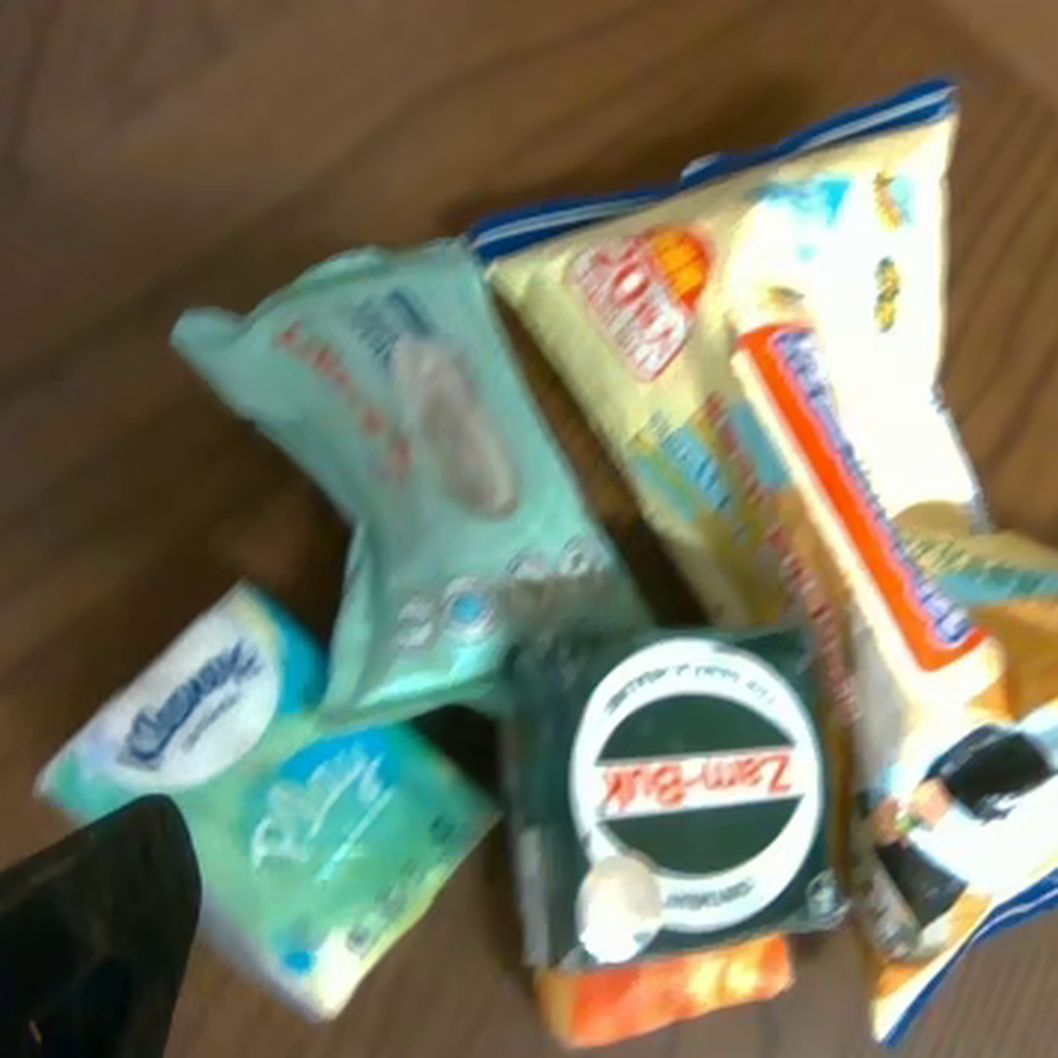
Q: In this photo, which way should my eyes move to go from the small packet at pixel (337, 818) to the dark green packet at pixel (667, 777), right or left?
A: right
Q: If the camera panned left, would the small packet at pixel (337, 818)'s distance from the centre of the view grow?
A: no
